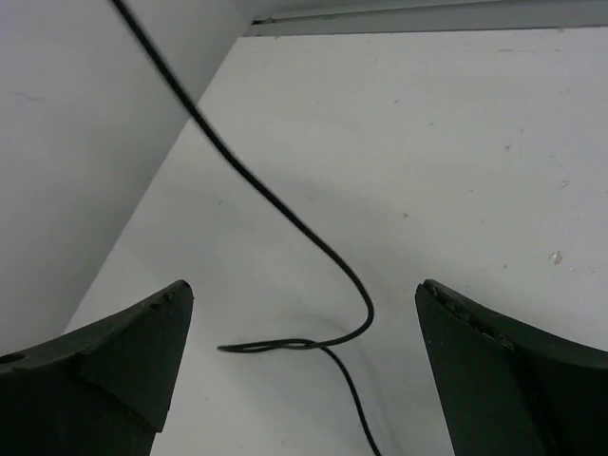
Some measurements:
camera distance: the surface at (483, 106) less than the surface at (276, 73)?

Yes

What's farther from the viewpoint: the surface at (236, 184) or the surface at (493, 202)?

The surface at (236, 184)

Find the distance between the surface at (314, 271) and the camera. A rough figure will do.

Roughly 30 cm

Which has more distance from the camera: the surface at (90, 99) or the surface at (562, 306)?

The surface at (90, 99)

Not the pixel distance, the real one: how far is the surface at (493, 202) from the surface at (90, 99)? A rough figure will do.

Roughly 51 cm

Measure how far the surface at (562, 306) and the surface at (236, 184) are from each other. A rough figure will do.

Roughly 30 cm

